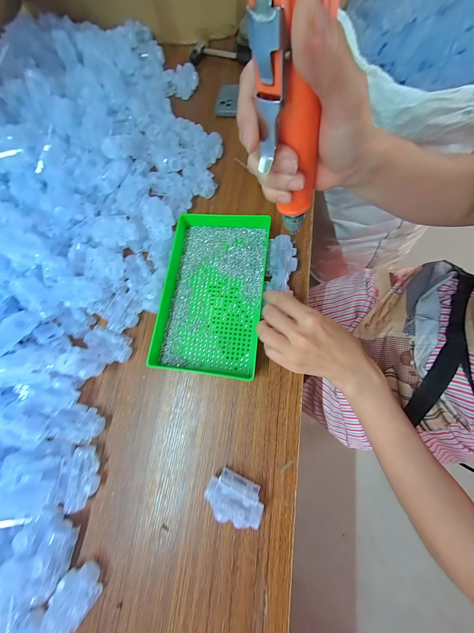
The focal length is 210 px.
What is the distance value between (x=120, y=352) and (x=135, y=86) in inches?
21.76

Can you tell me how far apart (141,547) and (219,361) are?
0.245 meters

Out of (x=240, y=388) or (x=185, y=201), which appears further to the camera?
(x=185, y=201)

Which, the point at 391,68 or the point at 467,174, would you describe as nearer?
the point at 467,174

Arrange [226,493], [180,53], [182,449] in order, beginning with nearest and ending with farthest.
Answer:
[226,493], [182,449], [180,53]

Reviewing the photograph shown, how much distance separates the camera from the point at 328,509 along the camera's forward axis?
772 millimetres

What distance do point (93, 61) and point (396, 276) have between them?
734 mm

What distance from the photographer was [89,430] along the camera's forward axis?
0.290 meters

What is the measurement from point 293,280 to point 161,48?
0.619 meters

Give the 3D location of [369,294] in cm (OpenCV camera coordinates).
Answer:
(24.2, -4.0, 38.6)

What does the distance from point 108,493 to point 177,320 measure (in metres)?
0.251

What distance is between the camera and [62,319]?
33.8 cm

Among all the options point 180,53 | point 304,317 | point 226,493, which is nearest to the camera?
point 304,317

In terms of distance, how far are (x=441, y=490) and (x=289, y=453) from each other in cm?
14.7

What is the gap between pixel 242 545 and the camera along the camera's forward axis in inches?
10.04

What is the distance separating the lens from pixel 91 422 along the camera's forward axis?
29.4cm

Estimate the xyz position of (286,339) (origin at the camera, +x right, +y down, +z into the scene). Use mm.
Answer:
(53, 25, 229)

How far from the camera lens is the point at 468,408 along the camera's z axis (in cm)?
26.5

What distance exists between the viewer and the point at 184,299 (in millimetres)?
334

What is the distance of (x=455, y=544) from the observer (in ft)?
0.642

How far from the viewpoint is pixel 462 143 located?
296 mm

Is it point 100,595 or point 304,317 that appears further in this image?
point 100,595

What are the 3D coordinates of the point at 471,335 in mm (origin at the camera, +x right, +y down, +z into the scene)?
(288, 24, 259)
